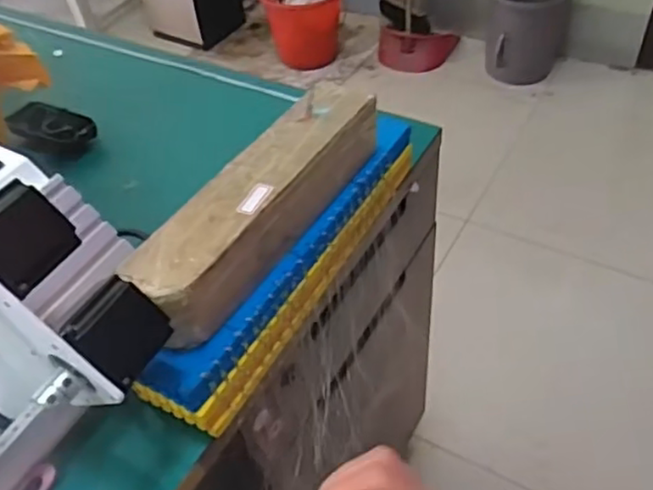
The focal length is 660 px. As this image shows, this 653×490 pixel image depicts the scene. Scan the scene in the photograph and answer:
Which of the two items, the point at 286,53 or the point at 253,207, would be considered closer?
the point at 253,207

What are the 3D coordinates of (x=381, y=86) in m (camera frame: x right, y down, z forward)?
(0.197, -0.570, 2.375)

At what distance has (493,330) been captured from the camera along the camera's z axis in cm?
166.7

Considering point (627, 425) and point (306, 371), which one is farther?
point (627, 425)

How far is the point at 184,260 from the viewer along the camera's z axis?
468mm

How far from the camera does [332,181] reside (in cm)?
58.1

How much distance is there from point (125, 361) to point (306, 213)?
212 mm

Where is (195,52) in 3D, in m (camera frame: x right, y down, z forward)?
(-0.548, -0.804, 2.757)

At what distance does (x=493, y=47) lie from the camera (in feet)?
7.642

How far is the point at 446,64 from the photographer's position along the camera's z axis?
99.92 inches

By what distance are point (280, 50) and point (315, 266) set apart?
2221 millimetres

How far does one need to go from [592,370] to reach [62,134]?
120.2 centimetres

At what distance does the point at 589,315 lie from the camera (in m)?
1.516

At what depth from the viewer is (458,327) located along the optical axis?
67.37 inches

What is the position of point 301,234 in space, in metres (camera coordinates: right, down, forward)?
(-0.021, -0.009, 0.560)

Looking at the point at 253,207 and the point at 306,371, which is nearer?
the point at 253,207

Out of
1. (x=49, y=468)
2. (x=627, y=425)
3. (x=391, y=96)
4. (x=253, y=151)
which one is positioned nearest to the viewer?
(x=49, y=468)

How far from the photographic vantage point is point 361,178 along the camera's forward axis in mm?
618

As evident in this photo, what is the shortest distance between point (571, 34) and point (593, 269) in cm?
130.4

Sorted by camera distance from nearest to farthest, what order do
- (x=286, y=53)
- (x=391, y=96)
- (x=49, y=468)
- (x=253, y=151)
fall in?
(x=49, y=468)
(x=253, y=151)
(x=391, y=96)
(x=286, y=53)

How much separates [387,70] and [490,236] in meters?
0.974

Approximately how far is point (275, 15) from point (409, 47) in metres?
0.576

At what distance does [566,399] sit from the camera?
148.4 centimetres
